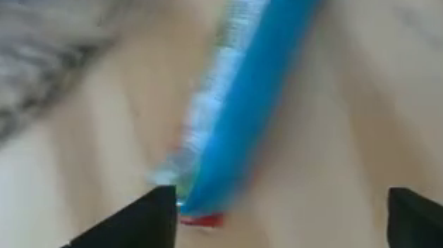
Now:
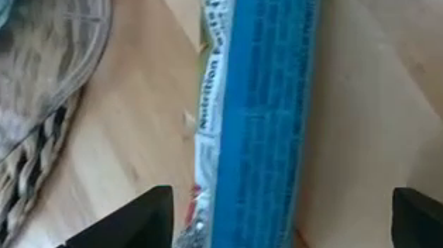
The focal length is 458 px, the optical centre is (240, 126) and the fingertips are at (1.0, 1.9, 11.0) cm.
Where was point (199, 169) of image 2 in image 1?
[194, 117]
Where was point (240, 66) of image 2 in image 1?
[249, 62]
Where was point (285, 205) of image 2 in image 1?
[248, 152]
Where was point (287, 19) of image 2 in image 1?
[284, 43]
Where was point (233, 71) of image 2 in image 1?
[245, 64]
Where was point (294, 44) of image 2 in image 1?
[283, 59]
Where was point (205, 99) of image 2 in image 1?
[214, 74]
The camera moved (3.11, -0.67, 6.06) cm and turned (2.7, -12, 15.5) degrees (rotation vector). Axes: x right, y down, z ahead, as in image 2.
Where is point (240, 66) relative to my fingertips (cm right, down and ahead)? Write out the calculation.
Match in image 1: (249, 62)
Lens distortion: small
Without the rotation = (249, 62) rotated by (-2.7, 12, -15.5) degrees = (330, 69)
Shift in x = 330 − 240 = 90 px
Pixels from centre = 330 − 240 = 90 px
Depth = (focal length × move right − pixels from centre × move ahead) / shift = (458 × 3.11 − 90 × 6.06) / 90 = (1424.38 − 545.4) / 90 = 878.98 / 90 = 9.8 cm
Right of the camera = (x − centre x) × depth / focal length = (240 − 240) × 9.8 / 458 = 0.0 cm
Down from the camera = (y − centre y) × depth / focal length = (66 − 126) × 9.8 / 458 = -1.3 cm
From the fingertips = (right, down, depth) − fingertips = (0.0, -1.3, 9.8) − (1.0, 1.9, 11.0) = (-1.0, -3.2, -1.2) cm
Would the fingertips close on that exact spot? no
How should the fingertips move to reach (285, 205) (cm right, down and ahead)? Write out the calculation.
Match in image 1: (248, 152)
Lens distortion: small
Without the rotation = (248, 152) rotated by (-2.7, 12, -15.5) degrees = (355, 158)
Shift in x = 355 − 285 = 70 px
Pixels from centre = 355 − 240 = 115 px
Depth = (focal length × move right − pixels from centre × move ahead) / shift = (458 × 3.11 − 115 × 6.06) / 70 = (1424.38 − 696.9) / 70 = 727.48 / 70 = 10.4 cm
Right of the camera = (x − centre x) × depth / focal length = (285 − 240) × 10.4 / 458 = 1.0 cm
Down from the camera = (y − centre y) × depth / focal length = (205 − 126) × 10.4 / 458 = 1.8 cm
From the fingertips = (right, down, depth) − fingertips = (1.0, 1.8, 10.4) − (1.0, 1.9, 11.0) = (0.0, -0.1, -0.6) cm
Would the fingertips close on that exact spot? yes
